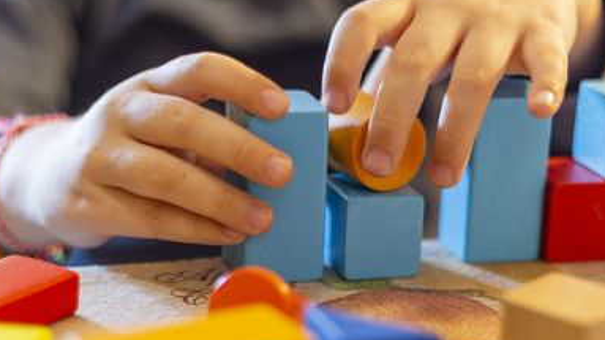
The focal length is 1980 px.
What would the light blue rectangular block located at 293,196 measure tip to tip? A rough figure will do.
Roughly 6 centimetres at its longest.
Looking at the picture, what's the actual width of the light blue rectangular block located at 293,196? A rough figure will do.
Roughly 3 centimetres.
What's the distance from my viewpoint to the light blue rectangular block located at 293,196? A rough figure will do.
Somewhere near 60 centimetres.
